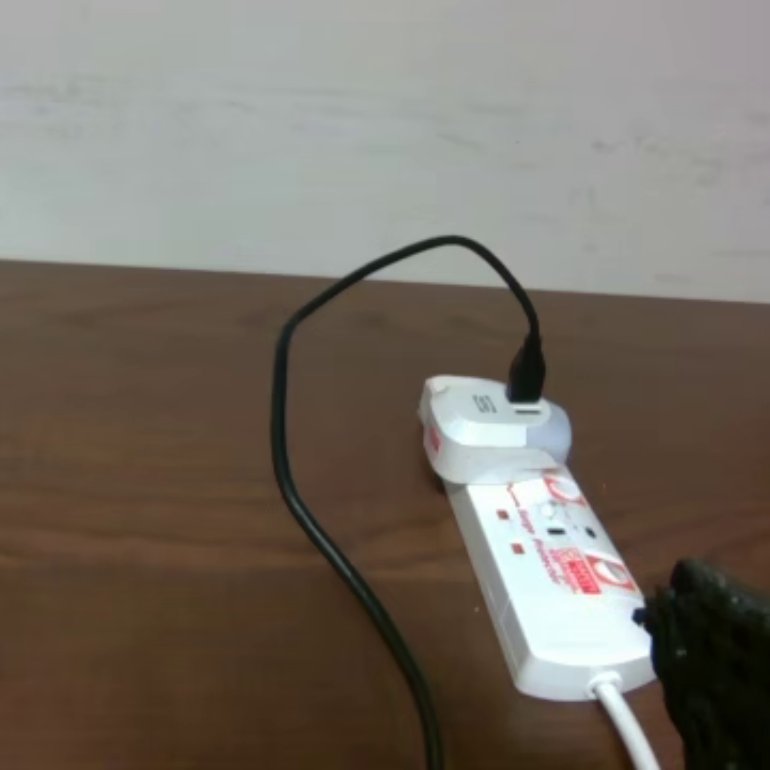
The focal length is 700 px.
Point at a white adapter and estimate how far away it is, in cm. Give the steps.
Location: (559, 587)
Opposite edges: (478, 379), (600, 696)
Size in the image = sqrt((600 - 478)**2 + (696 - 379)**2) = 340 px
Physical size ~ 15.7 cm
Depth = focal length * physical size / size in the image = 700 * 15.7 / 340 = 32.3 cm
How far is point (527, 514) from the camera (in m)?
0.332
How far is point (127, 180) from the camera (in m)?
0.580
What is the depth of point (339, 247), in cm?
61.8
